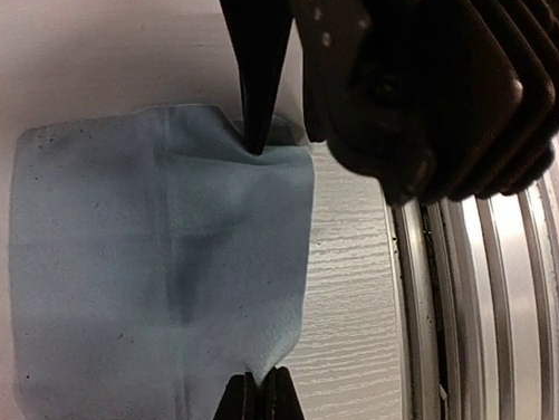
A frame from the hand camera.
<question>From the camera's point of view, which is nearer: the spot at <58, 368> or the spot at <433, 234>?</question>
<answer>The nearer one is the spot at <58, 368>.</answer>
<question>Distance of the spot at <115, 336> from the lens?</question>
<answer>About 13 cm from the camera.</answer>
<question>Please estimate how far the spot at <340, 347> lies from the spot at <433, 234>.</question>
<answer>Roughly 7 cm.</answer>
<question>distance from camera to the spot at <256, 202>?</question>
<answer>The spot at <256, 202> sits about 15 cm away.</answer>
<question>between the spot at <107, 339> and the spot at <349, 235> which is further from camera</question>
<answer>The spot at <349, 235>.</answer>
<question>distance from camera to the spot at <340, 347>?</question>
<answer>About 15 cm from the camera.</answer>
